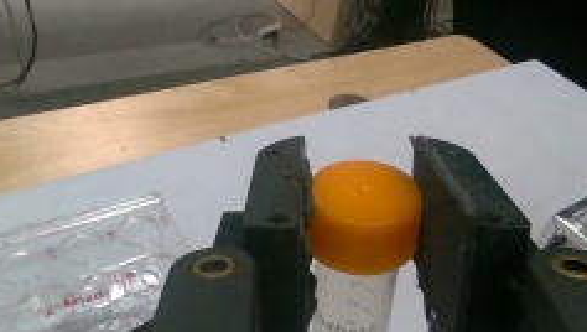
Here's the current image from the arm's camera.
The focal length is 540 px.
Quick one: how much further out is the point at x=407, y=325 than the point at x=518, y=283 in cm? Answer: By about 23.0cm.
between the point at x=70, y=125 and the point at x=78, y=196 which is further from camera Answer: It would be the point at x=70, y=125.
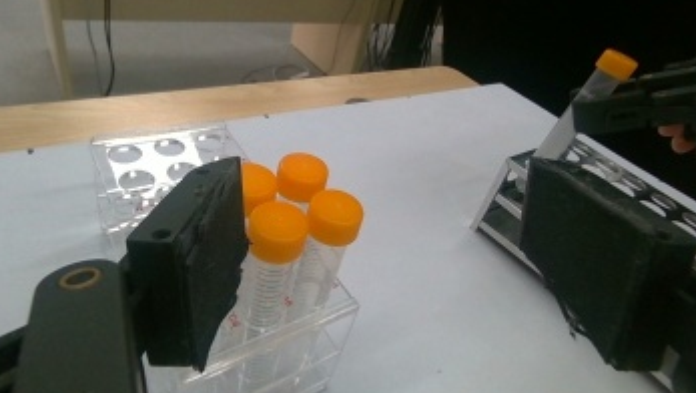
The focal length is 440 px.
Quick one: how much further out is the point at x=476, y=203 than the point at x=654, y=75 in cm? Answer: By about 11.6cm.
between the point at x=93, y=5 and the point at x=394, y=155 which is further from camera Answer: It would be the point at x=93, y=5.
